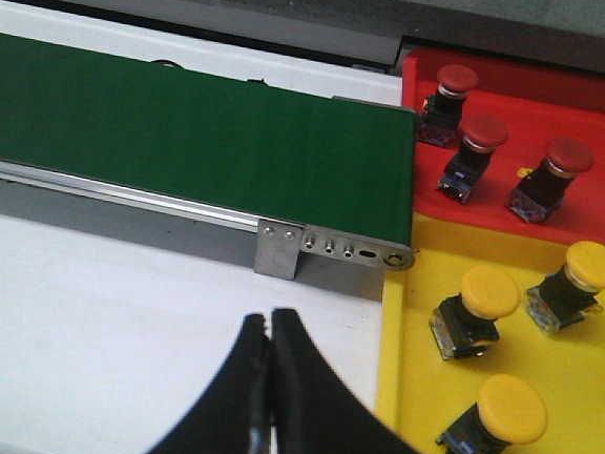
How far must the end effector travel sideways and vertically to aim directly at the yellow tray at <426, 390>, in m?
Correction is 0.109 m right and 0.176 m down.
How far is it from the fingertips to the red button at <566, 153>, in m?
Looks like 0.393 m.
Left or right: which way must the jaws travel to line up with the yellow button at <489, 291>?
The answer is right.
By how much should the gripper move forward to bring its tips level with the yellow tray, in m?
I'd say 0.202 m.
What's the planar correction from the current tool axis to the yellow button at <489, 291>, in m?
Move the gripper 0.139 m right and 0.094 m down.
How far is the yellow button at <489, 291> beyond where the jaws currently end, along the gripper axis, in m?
About 0.197 m.
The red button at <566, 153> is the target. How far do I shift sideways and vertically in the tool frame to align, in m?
The sideways and vertical offset from the gripper's axis to the red button at <566, 153> is 0.237 m right and 0.033 m down.
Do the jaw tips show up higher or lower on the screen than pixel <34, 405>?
The jaw tips are higher in the photo.
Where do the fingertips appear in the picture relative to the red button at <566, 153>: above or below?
In the picture, the fingertips are below the red button at <566, 153>.
